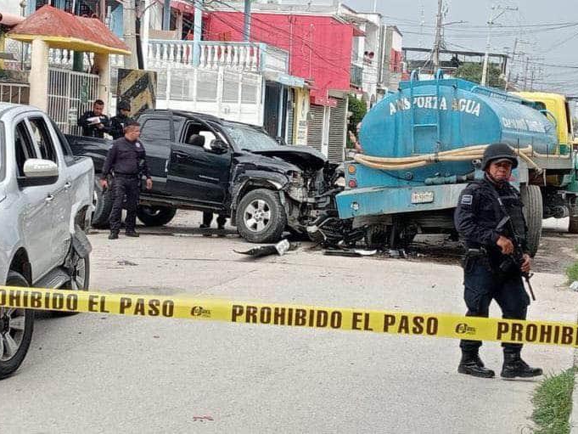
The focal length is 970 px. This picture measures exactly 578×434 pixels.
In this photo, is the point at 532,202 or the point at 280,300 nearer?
the point at 280,300

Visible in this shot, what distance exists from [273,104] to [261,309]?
1327 inches

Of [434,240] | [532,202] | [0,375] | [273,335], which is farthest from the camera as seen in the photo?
[434,240]

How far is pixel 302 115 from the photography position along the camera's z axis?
42341 mm

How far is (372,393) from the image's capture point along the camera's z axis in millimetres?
6664

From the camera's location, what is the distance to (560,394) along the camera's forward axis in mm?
6332

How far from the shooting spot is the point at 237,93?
3179 centimetres

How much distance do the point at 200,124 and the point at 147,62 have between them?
639 inches

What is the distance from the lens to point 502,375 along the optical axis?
7.19 m

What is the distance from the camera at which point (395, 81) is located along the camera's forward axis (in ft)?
243

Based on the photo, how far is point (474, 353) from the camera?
23.6 ft

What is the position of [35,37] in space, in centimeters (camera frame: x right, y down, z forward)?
(-483, -341, 1849)

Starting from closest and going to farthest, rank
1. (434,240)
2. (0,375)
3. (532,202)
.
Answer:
(0,375) < (532,202) < (434,240)

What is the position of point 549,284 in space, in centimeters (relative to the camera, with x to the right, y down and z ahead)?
(330, 85, 1228)

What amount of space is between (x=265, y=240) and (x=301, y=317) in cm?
950

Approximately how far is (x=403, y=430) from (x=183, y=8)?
35316mm

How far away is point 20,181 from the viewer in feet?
23.2

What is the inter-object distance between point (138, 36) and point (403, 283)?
12.3 meters

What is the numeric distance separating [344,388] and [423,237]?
35.6 feet

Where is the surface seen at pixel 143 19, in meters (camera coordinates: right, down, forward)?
(-4.74, -6.42, 31.53)

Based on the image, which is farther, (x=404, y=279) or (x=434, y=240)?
(x=434, y=240)

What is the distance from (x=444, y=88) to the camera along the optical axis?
1328cm

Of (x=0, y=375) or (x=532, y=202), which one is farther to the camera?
(x=532, y=202)
